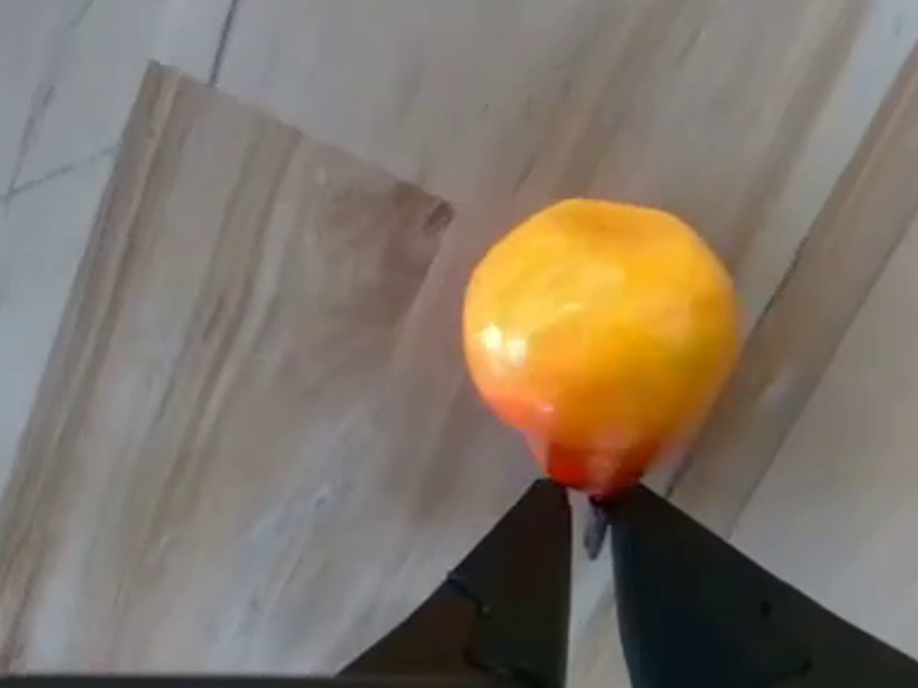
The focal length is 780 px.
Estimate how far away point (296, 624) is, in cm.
11.2
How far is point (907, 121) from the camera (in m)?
0.095
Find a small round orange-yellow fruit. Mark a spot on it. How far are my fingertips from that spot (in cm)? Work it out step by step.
Where the fingertips would meet: at (582, 525), depth: about 11.0 cm
Small round orange-yellow fruit: at (598, 305), depth: about 8.6 cm
Forward = object depth - fingertip depth = 8.6 - 11.0 = -2.4 cm
Right of the fingertips: about 0.0 cm
Down from the fingertips: about -2.8 cm
Distance = sqrt(forward^2 + right^2 + down^2) = sqrt((-2.4)^2 + 0.0^2 + (-2.8)^2) = 3.7 cm
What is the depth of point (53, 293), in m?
0.098
